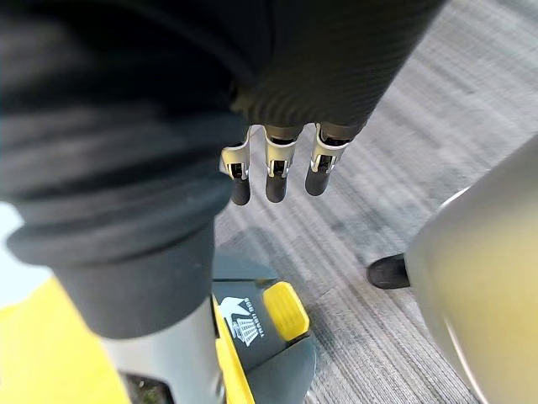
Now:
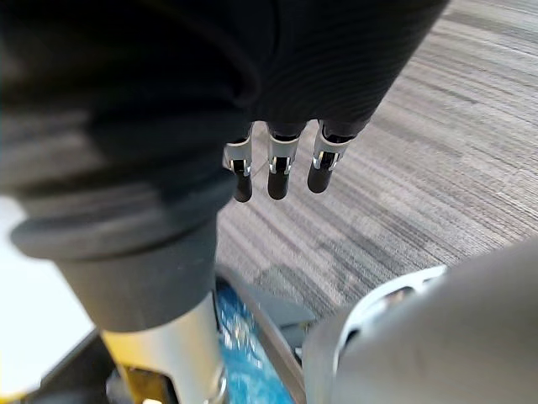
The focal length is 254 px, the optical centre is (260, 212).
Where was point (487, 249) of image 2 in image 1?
hidden
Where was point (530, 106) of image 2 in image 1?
[520, 105]
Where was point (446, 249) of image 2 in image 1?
[398, 231]
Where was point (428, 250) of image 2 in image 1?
[383, 229]
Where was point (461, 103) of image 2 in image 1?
[455, 91]
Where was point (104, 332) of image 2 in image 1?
on the gripper
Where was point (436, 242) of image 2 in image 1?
[392, 224]
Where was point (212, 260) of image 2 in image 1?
on the gripper
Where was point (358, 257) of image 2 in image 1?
[322, 226]
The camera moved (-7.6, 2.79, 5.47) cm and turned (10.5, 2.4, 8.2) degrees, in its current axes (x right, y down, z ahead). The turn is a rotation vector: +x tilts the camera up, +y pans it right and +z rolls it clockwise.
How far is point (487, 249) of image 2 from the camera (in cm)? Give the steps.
Match in image 1: hidden, so can't triangulate
Depth by eye: about 46.4 cm
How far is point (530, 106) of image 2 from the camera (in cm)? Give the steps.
Match in image 1: (520, 105)
Lens distortion: too large to triangulate
Depth by eye: about 49.7 cm
